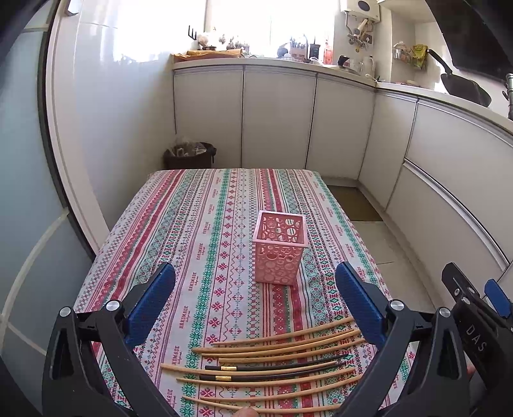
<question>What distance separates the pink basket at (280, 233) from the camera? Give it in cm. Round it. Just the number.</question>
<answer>33</answer>
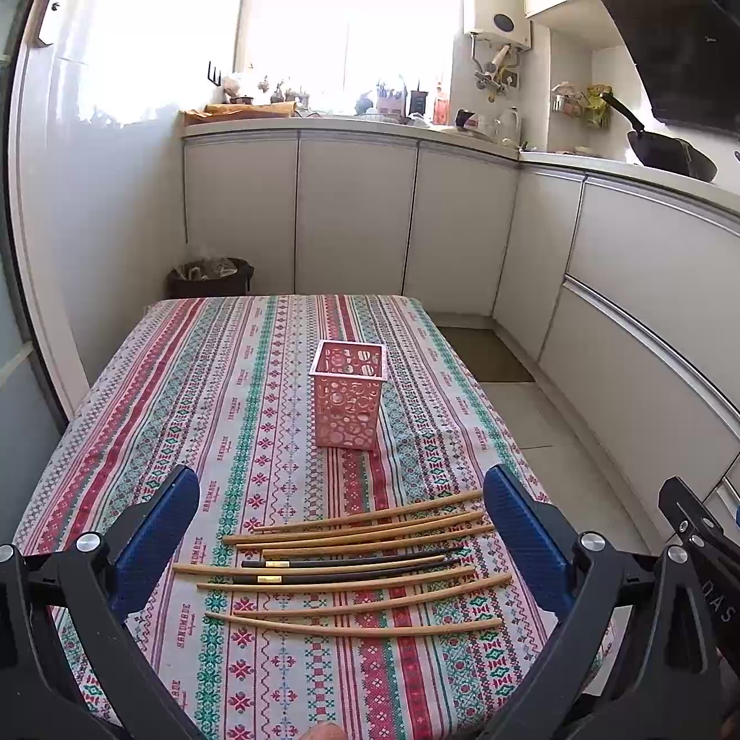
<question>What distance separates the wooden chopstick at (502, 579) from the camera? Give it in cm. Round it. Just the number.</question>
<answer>25</answer>
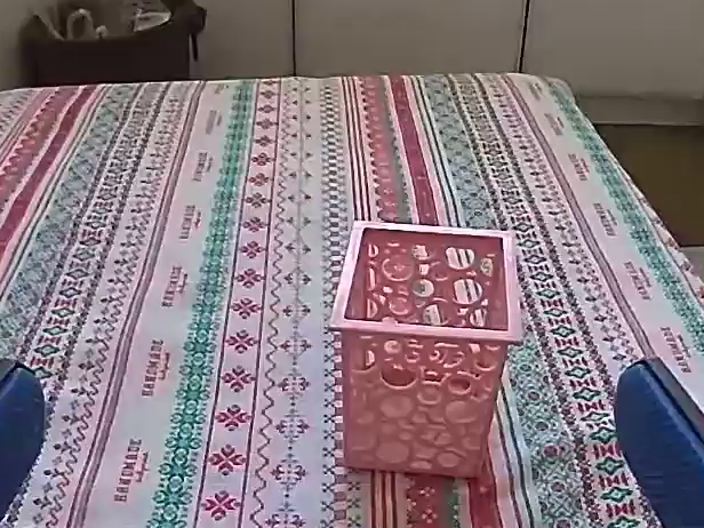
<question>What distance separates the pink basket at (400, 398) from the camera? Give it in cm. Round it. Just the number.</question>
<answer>29</answer>
